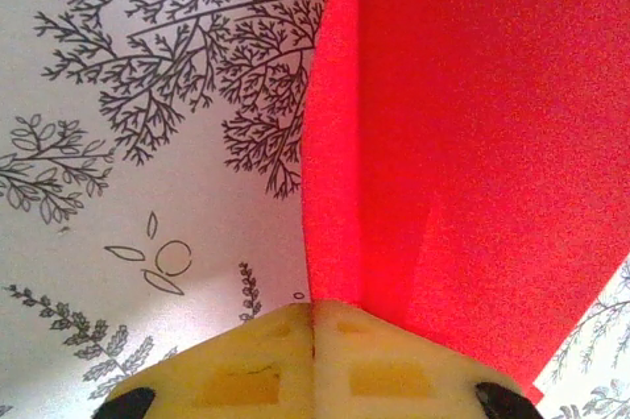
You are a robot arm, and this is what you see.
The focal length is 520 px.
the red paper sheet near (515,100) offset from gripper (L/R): right 4 cm
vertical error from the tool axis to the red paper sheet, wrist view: up 3 cm
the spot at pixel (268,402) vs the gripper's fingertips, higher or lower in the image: lower
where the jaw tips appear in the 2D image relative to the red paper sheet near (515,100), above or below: below
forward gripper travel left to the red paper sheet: 3 cm
